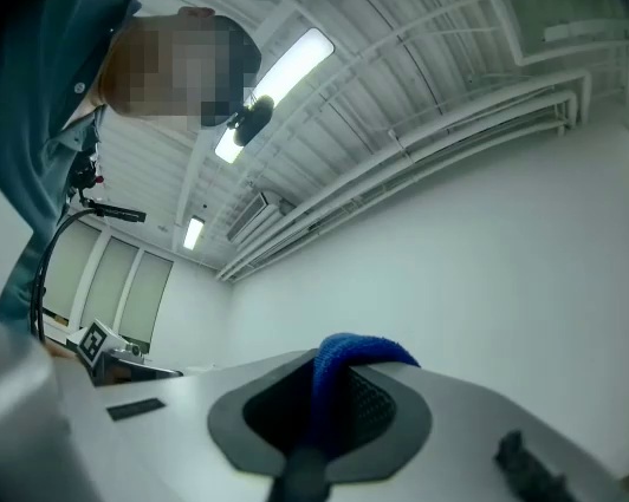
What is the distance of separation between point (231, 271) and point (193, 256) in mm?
963

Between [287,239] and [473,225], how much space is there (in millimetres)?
2025

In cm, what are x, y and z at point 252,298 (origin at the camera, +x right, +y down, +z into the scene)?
(-105.2, 78.7, 285.6)

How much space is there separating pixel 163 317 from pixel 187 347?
725 mm

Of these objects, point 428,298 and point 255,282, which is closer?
point 428,298

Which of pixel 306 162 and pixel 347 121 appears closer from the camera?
pixel 347 121

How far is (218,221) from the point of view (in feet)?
8.125

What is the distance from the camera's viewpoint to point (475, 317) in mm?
750

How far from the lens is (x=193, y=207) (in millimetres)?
2249

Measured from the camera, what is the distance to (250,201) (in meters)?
2.161

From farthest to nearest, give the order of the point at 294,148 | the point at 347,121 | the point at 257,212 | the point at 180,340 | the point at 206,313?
the point at 206,313 → the point at 180,340 → the point at 257,212 → the point at 294,148 → the point at 347,121

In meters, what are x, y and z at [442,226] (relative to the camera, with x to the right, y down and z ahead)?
(0.938, -0.196, 1.125)

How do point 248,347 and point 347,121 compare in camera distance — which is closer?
point 347,121

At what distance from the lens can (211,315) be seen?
10.583 feet

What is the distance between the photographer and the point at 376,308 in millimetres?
1257

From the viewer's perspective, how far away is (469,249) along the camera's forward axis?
0.924 m

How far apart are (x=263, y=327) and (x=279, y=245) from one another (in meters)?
1.187

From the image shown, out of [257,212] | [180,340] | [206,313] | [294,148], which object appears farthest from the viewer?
[206,313]

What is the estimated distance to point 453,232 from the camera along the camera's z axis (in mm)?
1051

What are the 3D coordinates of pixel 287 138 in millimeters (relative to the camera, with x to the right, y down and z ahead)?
(-249, -1026, 1485)

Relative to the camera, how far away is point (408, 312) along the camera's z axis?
1.071m

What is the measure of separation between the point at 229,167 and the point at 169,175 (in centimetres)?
84.2

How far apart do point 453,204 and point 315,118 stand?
1.307 metres
